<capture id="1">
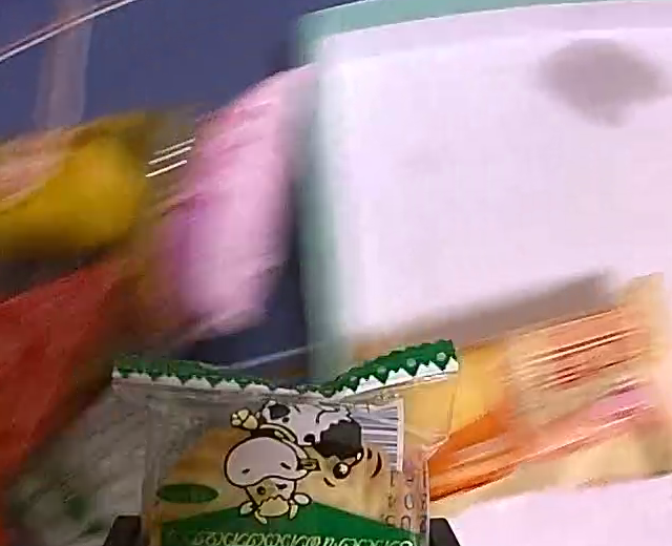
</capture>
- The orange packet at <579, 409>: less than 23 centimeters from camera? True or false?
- True.
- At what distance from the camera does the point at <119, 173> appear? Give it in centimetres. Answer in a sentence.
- The distance between the camera and the point at <119, 173> comes out to 22.9 centimeters.
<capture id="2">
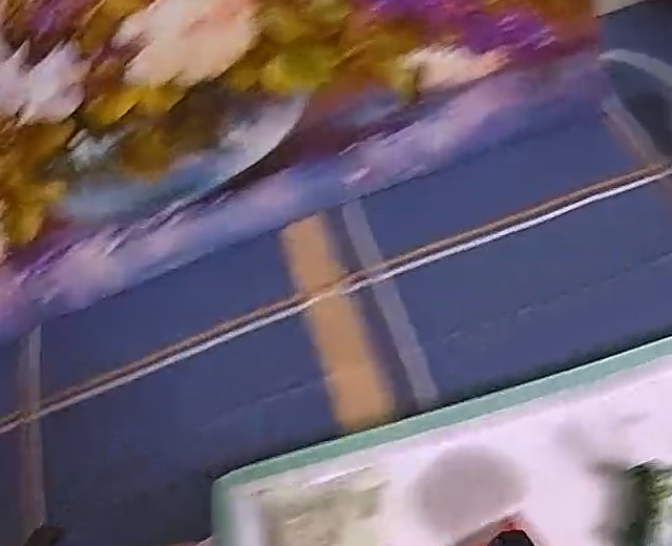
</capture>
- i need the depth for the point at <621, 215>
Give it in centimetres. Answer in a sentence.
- From the lens, the point at <621, 215> is about 36.6 centimeters away.
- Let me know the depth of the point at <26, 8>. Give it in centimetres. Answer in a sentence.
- The point at <26, 8> appears at a camera distance of 29.5 centimeters.
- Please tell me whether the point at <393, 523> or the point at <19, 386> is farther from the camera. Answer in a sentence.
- Out of the point at <393, 523> and the point at <19, 386>, the one further from the camera is the point at <19, 386>.
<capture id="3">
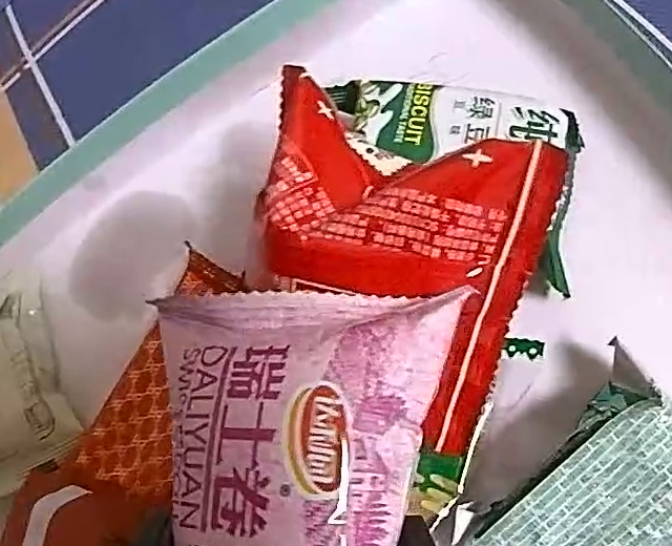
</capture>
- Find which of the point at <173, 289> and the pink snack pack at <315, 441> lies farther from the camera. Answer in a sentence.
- Ranking the point at <173, 289> and the pink snack pack at <315, 441> by depth, the farther comes out as the point at <173, 289>.
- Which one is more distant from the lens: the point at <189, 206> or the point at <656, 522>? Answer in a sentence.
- Seen from the camera, of the point at <189, 206> and the point at <656, 522> the further one is the point at <189, 206>.
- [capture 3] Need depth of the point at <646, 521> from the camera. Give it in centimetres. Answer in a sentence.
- Looking through the camera, the point at <646, 521> is about 13.0 centimeters away.
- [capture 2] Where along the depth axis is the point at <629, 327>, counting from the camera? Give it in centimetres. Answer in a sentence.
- In camera coordinates, the point at <629, 327> has a depth of 32.5 centimeters.
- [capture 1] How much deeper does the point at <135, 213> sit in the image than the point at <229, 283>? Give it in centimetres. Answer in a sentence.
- Depth-wise, the point at <135, 213> exceeds the point at <229, 283> by 4.4 centimeters.
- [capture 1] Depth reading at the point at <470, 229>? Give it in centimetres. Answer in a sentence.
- Seen from the camera, the point at <470, 229> lies at a depth of 22.2 centimeters.
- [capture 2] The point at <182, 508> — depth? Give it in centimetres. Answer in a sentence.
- From where the picture was taken, the point at <182, 508> is about 32.2 centimeters away.
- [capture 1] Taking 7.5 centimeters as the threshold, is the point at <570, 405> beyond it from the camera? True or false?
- True.
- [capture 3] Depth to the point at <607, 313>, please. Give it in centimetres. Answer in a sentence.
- The point at <607, 313> is at a depth of 17.5 centimeters.
